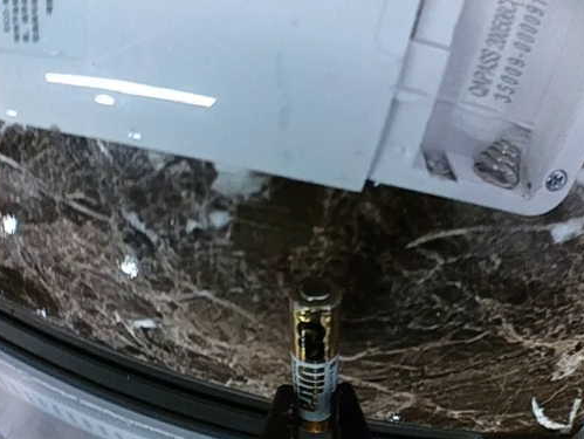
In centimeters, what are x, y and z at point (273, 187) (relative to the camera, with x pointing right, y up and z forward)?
(-0.4, 0.6, 8.1)

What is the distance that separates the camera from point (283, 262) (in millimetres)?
94

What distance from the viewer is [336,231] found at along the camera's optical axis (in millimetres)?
85

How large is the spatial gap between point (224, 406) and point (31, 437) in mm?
310

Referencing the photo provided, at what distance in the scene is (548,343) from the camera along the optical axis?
0.329 ft

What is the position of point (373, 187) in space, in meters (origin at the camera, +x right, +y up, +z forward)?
(0.016, 0.006, 0.078)

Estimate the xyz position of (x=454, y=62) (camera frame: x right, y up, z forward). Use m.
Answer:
(0.024, 0.023, 0.052)

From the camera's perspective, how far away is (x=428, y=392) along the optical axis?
12.2 cm

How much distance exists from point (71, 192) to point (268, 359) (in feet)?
0.249

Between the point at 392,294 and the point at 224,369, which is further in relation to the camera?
the point at 224,369

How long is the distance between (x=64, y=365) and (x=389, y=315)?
15.1cm

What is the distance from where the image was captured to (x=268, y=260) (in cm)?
9.4

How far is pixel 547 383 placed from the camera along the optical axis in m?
0.114

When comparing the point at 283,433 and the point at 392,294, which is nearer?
the point at 283,433

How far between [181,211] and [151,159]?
14 mm

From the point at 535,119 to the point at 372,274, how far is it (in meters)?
0.051

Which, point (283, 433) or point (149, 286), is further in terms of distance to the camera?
point (149, 286)

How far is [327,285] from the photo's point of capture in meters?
0.075

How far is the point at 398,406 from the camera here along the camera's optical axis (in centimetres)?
13.1

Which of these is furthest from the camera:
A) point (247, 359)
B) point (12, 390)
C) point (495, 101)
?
point (12, 390)

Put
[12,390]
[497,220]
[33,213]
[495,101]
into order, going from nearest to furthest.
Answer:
[495,101] → [497,220] → [33,213] → [12,390]

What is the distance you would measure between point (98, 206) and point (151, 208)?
0.016 m

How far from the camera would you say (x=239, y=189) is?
8.3 centimetres
